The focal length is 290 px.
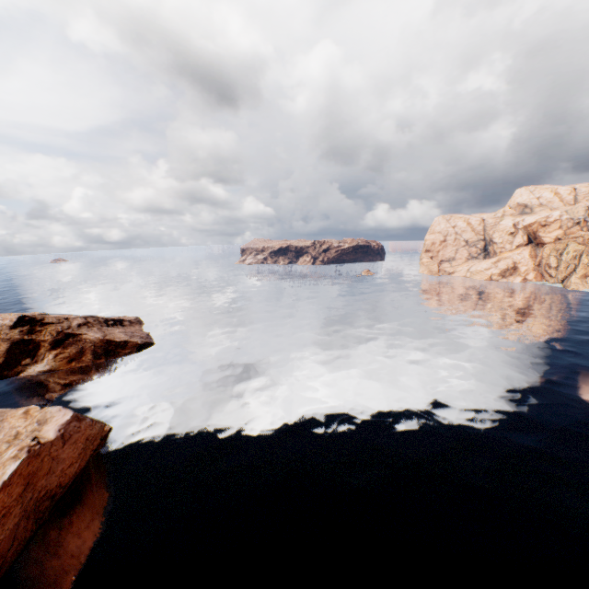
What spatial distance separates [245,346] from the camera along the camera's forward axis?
60.5 metres

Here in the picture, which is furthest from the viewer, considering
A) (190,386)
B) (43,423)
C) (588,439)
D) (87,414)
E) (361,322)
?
(361,322)

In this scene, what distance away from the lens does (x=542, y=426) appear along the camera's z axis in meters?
34.7

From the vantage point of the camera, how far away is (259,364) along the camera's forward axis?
5212 cm

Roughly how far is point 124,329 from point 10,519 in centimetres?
4897

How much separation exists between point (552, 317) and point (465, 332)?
28681 mm

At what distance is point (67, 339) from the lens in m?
54.2

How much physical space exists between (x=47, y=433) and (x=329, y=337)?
4858 cm

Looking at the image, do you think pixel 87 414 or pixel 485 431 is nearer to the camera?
pixel 485 431

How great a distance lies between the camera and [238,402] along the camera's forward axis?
41031 mm

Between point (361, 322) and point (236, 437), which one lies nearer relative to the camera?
point (236, 437)

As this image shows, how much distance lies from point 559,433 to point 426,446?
15913 millimetres

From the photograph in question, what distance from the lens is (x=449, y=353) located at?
54594mm

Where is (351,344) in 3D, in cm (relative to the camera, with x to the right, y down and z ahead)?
(1153, 1021, 5997)

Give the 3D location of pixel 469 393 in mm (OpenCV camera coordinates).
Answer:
(24910, 14057, 41844)

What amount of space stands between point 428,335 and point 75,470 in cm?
6180

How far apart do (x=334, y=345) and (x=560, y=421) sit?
3448cm

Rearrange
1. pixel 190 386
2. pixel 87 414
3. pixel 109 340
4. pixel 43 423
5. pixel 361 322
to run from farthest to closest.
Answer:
pixel 361 322 > pixel 109 340 > pixel 190 386 > pixel 87 414 > pixel 43 423

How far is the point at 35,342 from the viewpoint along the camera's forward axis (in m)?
52.0

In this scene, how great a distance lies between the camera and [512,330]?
65250 millimetres

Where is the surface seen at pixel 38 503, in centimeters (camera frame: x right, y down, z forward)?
(-2055, 1678, 2361)

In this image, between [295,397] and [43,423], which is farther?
[295,397]

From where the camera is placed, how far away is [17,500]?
21422mm
